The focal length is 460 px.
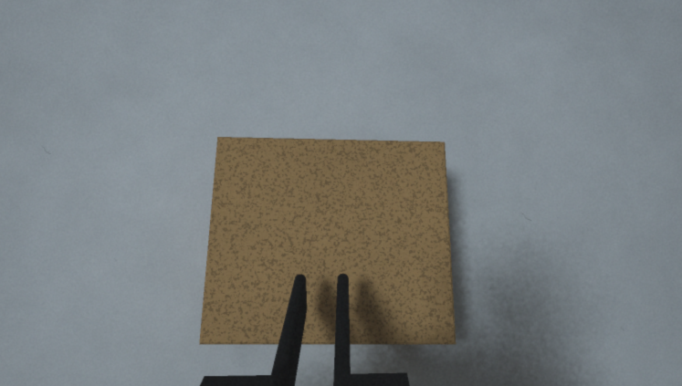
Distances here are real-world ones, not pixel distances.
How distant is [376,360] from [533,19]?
21.0 centimetres

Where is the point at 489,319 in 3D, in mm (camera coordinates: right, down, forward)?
(72, 61, 222)

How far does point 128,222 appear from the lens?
23.0cm

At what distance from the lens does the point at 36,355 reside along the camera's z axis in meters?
0.21

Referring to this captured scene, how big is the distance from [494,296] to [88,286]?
19.4 centimetres

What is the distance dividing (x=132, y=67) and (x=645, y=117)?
0.927 feet

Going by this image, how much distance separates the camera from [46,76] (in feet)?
0.82

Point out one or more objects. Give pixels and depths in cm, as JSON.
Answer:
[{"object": "box", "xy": [327, 234], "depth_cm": 17.8}]

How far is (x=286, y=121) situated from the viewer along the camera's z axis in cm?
24.6

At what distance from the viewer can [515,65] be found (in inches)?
10.21

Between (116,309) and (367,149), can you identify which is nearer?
(367,149)

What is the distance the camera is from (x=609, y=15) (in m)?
0.27

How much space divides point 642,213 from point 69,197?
29.1 centimetres

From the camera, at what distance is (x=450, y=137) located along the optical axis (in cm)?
24.7

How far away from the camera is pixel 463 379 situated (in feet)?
0.70

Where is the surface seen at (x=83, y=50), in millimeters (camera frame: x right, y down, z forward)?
(-139, -77, 254)
